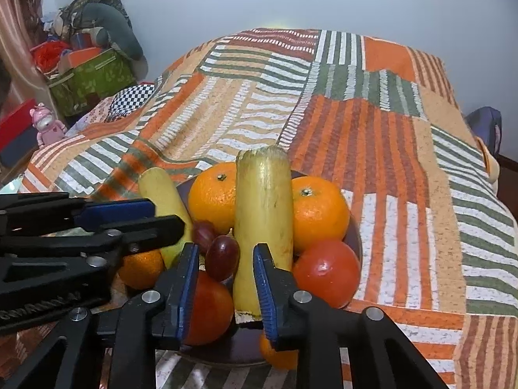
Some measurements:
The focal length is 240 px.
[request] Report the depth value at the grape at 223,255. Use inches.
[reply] ~5.2 inches
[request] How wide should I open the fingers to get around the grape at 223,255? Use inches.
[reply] ~0.8 inches
